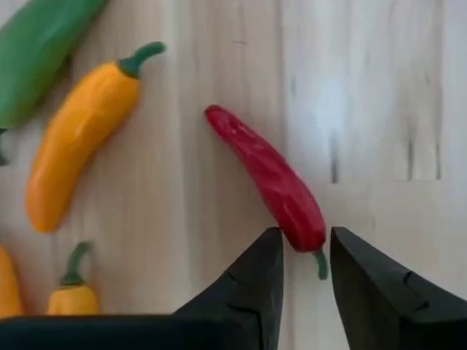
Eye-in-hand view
Robot: what's my move to the thin red chilli in my own frame, on all axes? No need to be exact.
Answer:
left: 0.01 m, up: 0.02 m and forward: 0.00 m
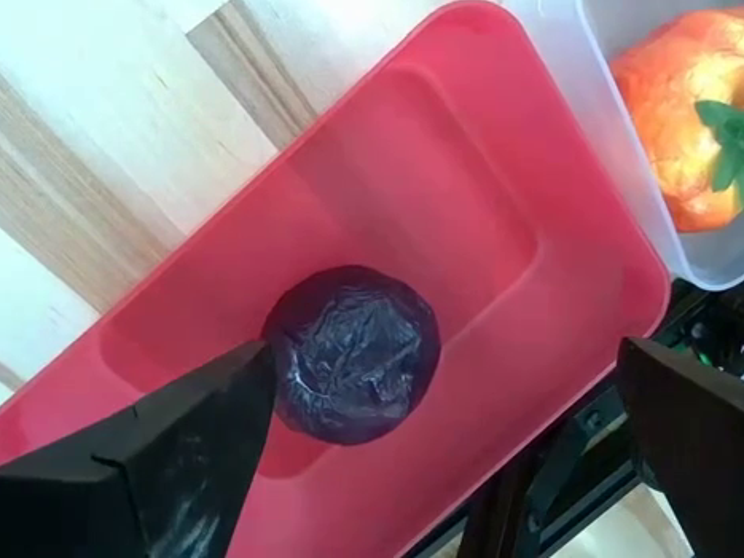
Robot: what's my move to the shallow red plastic bin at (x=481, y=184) in my own frame, on all axes? No need to be exact.
Answer:
right: 0.02 m, up: 0.02 m and forward: 0.12 m
